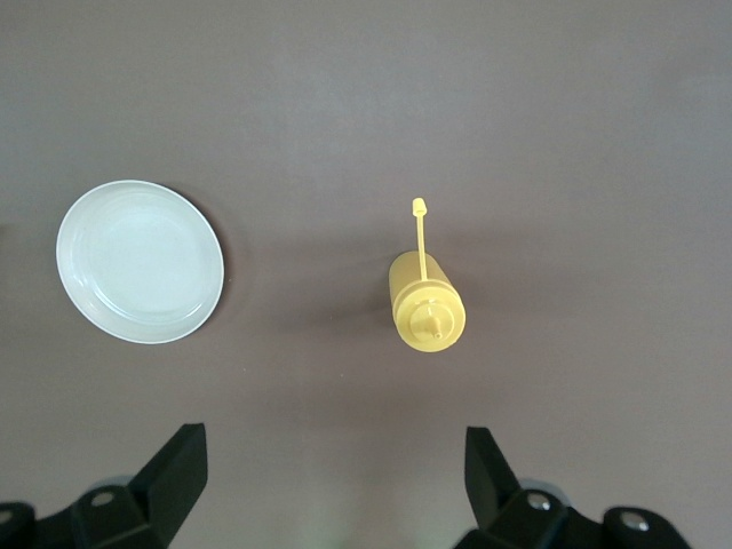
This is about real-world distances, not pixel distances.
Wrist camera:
(1) Let me check the distance from point x=154, y=257 to point x=315, y=440.
Solution: 12.5 in
(2) Estimate depth: point x=124, y=487.
Solution: 4.4 in
(3) i need the depth for point x=15, y=380
Solution: 23.0 in
